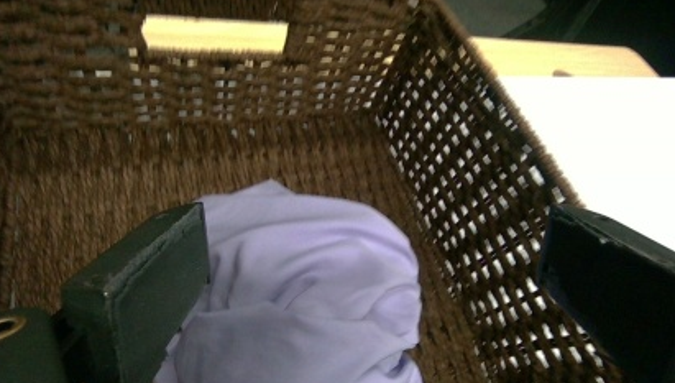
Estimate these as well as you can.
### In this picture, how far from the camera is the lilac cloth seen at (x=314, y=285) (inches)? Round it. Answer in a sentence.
Relative to the camera, the lilac cloth seen at (x=314, y=285) sits at a depth of 6 inches.

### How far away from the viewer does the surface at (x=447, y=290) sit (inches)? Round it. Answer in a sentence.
The distance between the lens and the surface at (x=447, y=290) is 10 inches.

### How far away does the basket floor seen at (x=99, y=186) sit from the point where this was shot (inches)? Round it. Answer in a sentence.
Along the camera's viewing axis, the basket floor seen at (x=99, y=186) is 9 inches out.

